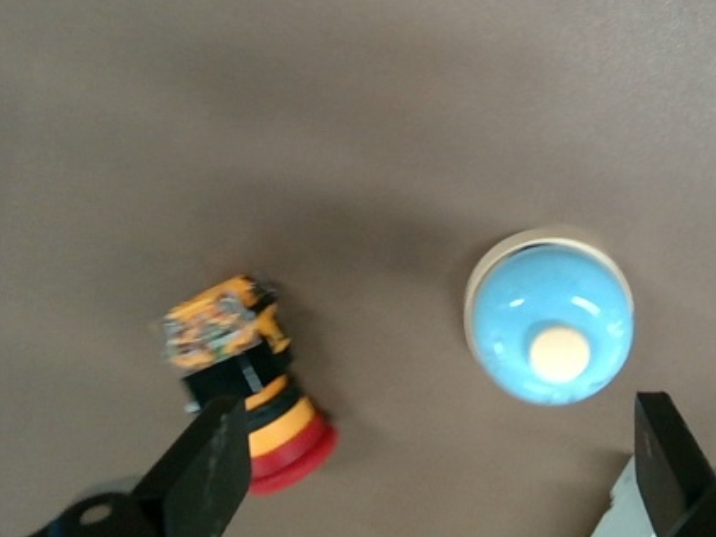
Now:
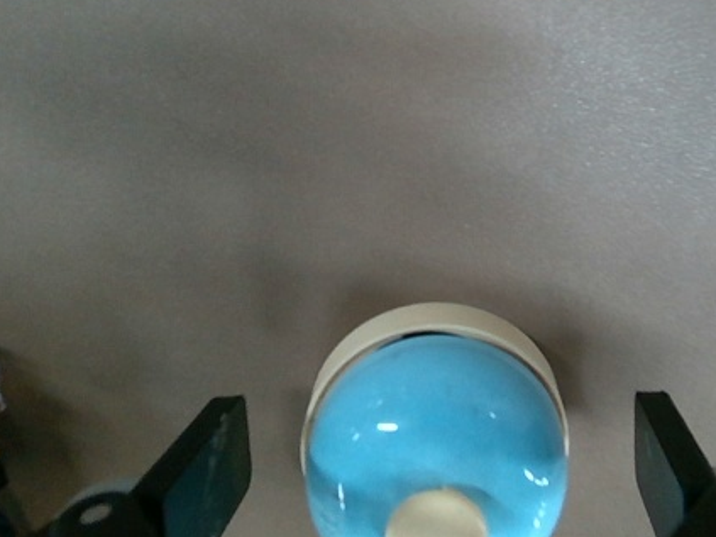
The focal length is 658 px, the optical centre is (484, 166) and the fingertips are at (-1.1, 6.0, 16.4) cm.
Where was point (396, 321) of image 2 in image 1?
[515, 241]
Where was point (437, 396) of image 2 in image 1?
[548, 279]
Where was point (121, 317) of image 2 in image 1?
[344, 256]
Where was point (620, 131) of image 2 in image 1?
[645, 107]
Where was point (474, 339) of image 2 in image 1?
[565, 247]
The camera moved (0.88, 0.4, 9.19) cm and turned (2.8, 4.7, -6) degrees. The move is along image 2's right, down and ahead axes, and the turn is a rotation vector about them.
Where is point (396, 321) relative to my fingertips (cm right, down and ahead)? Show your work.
Same point in image 1: (515, 241)
Lens distortion: small
Without the rotation = (515, 241) rotated by (-2.8, -4.7, 6) degrees = (451, 274)
Parallax in x = 451 - 396 = 55 px
Pixels from centre = 451 - 484 = -33 px
Depth = (focal length * move right - pixels from centre * move ahead) / parallax = (658 * 0.88 - (-33) * 9.19) / 55 = (579.04 - (-303.27)) / 55 = 882.31 / 55 = 16.0 cm
Right of the camera = (x - centre x) * depth / focal length = (396 - 484) * 16.0 / 658 = -2.1 cm
Down from the camera = (y - centre y) * depth / focal length = (321 - 166) * 16.0 / 658 = 3.8 cm
Offset = (right, down, depth) - fingertips = (-2.1, 3.8, 16.0) - (-1.1, 6.0, 16.4) = (-1.0, -2.2, -0.4) cm
Between the fingers? no
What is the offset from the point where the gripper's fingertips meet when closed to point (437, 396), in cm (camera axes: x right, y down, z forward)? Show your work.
Same point in image 1: (548, 279)
Lens distortion: small
Without the rotation = (548, 279) rotated by (-2.8, -4.7, 6) degrees = (480, 315)
Parallax in y = 315 - 396 = -81 px
Pixels from centre = 315 - 166 = 149 px
Depth = (focal length * move down - pixels from centre * move ahead) / parallax = (658 * 0.4 - 149 * 9.19) / (-81) = (263.2 - 1369.31) / (-81) = -1106.11 / (-81) = 13.7 cm
Right of the camera = (x - centre x) * depth / focal length = (437 - 484) * 13.7 / 658 = -1.0 cm
Down from the camera = (y - centre y) * depth / focal length = (396 - 166) * 13.7 / 658 = 4.8 cm
Offset = (right, down, depth) - fingertips = (-1.0, 4.8, 13.7) - (-1.1, 6.0, 16.4) = (0.1, -1.2, -2.7) cm
Between the fingers? maybe
